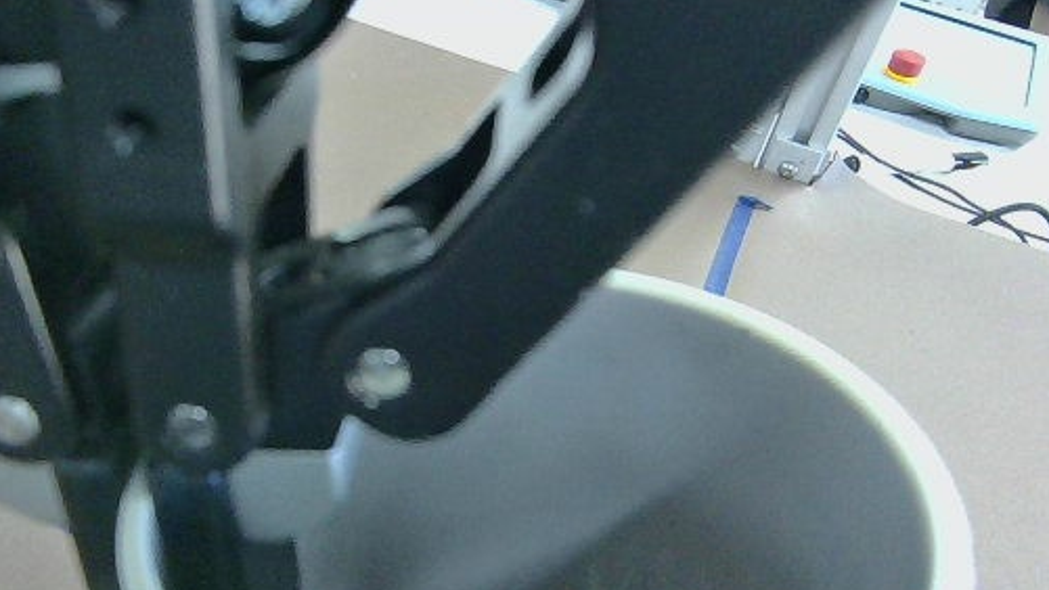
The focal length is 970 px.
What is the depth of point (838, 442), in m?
0.115
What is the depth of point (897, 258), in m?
0.508
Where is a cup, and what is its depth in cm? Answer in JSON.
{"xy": [679, 563], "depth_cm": 14.0}
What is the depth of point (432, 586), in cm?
14.5
